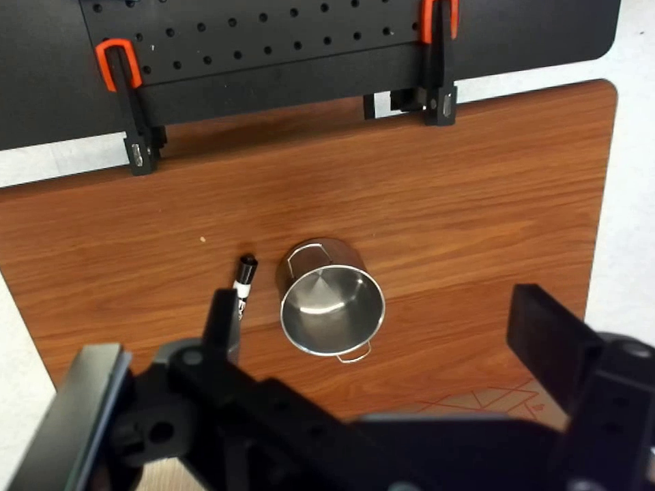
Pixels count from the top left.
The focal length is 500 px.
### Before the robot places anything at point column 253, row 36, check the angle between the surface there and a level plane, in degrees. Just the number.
1

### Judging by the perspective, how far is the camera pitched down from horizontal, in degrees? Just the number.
63

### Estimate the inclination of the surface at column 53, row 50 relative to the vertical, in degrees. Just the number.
87

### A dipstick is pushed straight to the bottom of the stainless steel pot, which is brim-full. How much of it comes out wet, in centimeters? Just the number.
6.3

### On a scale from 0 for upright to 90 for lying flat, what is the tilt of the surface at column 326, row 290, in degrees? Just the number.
82

